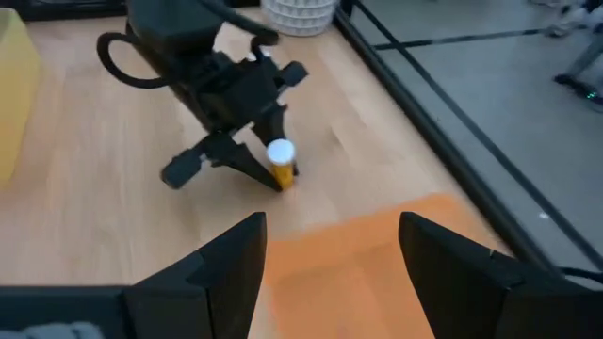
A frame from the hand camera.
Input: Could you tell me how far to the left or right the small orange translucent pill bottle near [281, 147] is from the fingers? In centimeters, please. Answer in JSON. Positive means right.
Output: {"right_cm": -3.1}
